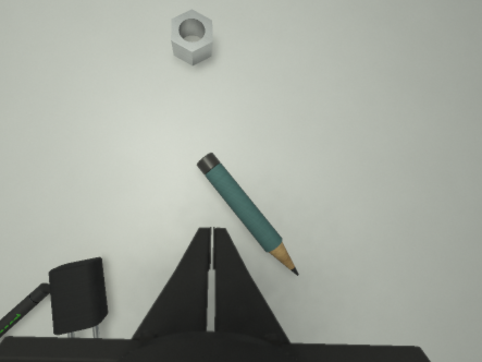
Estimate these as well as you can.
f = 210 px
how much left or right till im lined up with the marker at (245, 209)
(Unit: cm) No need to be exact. Right by 3 centimetres.
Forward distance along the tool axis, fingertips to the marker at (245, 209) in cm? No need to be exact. 5 centimetres.
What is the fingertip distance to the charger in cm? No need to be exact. 12 centimetres.
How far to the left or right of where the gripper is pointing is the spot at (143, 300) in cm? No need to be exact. Left by 6 centimetres.
